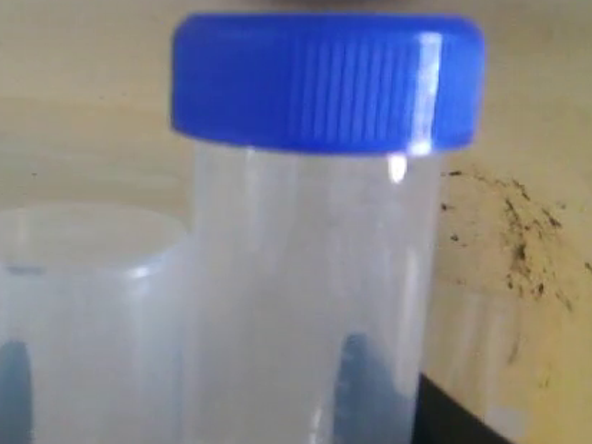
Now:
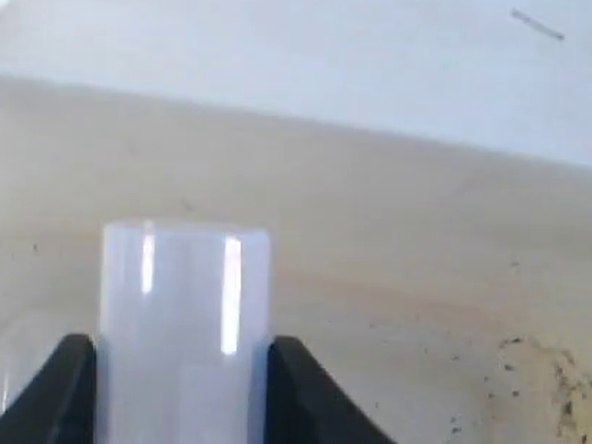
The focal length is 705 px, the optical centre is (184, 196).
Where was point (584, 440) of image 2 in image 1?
[540, 290]
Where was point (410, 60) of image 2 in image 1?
out of view
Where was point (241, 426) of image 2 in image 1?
moved
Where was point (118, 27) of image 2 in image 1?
out of view
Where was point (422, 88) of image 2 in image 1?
out of view
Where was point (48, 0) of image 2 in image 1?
out of view
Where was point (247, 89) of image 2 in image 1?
out of view
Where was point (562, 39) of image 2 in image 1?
out of view
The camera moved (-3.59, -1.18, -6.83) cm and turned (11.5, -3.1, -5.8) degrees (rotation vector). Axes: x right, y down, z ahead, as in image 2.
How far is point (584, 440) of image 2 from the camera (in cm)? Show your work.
Match in image 1: (540, 290)
Lens distortion: small
Without the rotation = (540, 290) rotated by (-11.5, 3.1, 5.8) degrees = (591, 487)
Parallax in y = 487 - 440 = 47 px
Pixels from centre = 487 - 196 = 291 px
Depth = (focal length * move down - pixels from centre * move ahead) / parallax = (705 * (-1.18) - 291 * (-6.83)) / 47 = (-831.9 - (-1987.53)) / 47 = 1155.63 / 47 = 24.6 cm
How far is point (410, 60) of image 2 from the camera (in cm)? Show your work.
Match in image 1: out of view, so can't triangulate
Depth by eye ~ 28.2 cm
